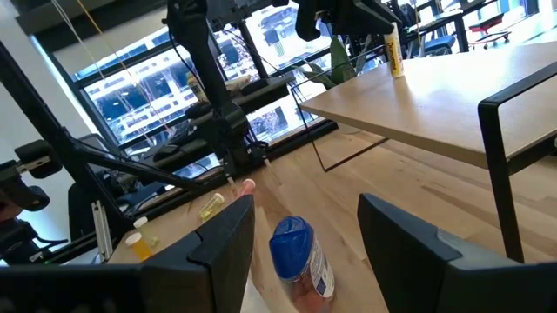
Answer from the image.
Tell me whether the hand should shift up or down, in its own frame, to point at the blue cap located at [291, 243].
Down.
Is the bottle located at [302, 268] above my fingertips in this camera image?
No.
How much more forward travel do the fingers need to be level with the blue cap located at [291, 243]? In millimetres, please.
About 119 mm.
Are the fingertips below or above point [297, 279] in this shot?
Above.
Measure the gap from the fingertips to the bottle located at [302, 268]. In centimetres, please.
17.1 cm.
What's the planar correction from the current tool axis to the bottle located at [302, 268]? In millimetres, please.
7 mm to the right, then 131 mm down.
